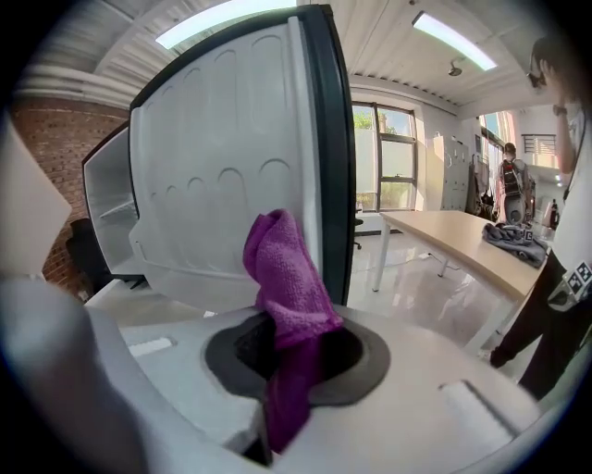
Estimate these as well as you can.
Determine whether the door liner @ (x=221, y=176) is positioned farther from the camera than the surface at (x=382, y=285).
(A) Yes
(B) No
(B) No
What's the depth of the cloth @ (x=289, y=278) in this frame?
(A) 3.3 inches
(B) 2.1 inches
(A) 3.3 inches
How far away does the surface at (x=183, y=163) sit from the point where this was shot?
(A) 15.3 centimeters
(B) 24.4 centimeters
(A) 15.3 centimeters
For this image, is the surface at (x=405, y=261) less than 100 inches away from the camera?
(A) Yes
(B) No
(A) Yes
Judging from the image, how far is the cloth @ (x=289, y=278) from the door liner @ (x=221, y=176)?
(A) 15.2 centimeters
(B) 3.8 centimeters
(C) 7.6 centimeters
(A) 15.2 centimeters
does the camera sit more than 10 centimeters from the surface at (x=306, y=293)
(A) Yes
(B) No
(B) No
